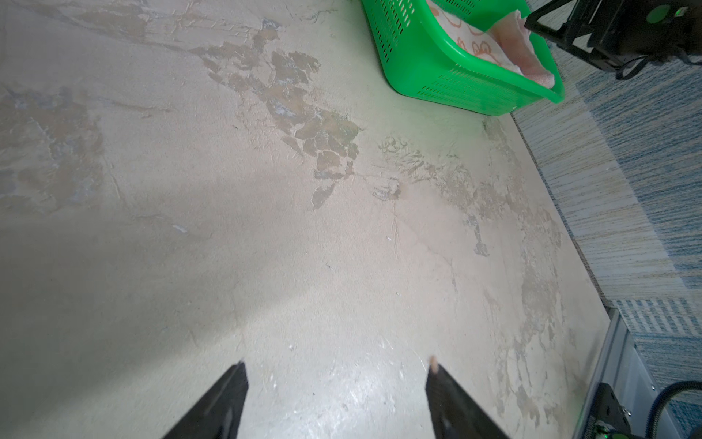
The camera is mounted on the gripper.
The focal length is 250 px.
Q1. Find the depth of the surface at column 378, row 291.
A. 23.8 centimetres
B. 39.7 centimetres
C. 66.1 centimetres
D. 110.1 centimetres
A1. A. 23.8 centimetres

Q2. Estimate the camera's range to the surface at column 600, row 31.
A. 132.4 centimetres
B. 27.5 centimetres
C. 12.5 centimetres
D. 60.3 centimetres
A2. B. 27.5 centimetres

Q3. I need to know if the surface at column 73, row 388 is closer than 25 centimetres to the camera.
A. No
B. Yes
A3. B. Yes

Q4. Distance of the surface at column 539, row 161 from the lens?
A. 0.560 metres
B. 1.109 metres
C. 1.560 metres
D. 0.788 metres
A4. A. 0.560 metres

